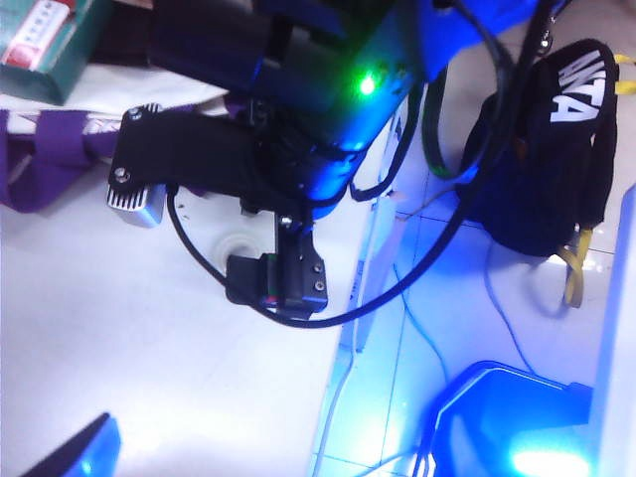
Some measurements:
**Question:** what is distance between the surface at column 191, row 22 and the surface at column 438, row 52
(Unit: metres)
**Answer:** 0.087 metres.

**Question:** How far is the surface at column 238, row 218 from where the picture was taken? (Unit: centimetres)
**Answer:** 37.2 centimetres.

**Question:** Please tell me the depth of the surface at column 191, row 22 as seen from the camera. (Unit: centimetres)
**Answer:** 15.9 centimetres.

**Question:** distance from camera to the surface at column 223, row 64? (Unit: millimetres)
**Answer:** 171 millimetres.

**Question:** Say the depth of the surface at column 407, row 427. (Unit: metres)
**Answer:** 1.011 metres.

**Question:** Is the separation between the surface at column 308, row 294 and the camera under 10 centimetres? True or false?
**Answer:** False.

